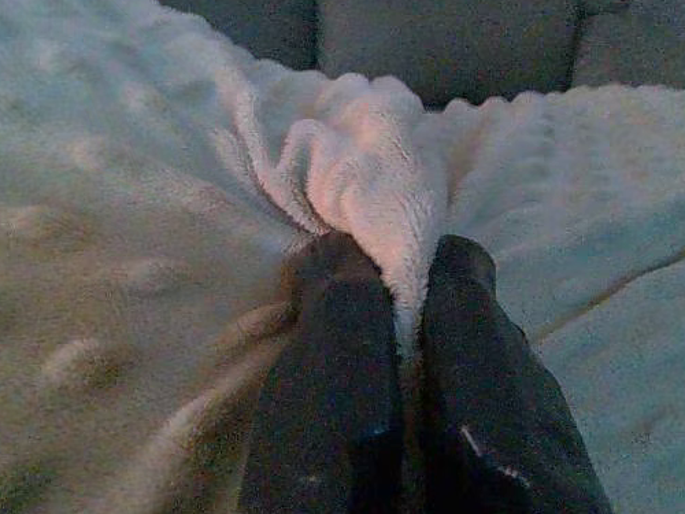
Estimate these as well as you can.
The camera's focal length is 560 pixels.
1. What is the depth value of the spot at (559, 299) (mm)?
About 112 millimeters from the camera.
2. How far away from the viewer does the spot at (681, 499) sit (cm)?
About 8.5 centimeters.
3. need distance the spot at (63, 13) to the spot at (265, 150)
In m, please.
About 0.062 meters, straight-line.
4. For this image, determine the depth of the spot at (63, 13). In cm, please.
13.0 centimeters.
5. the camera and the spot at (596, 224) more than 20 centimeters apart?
no
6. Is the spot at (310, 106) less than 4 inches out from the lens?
no
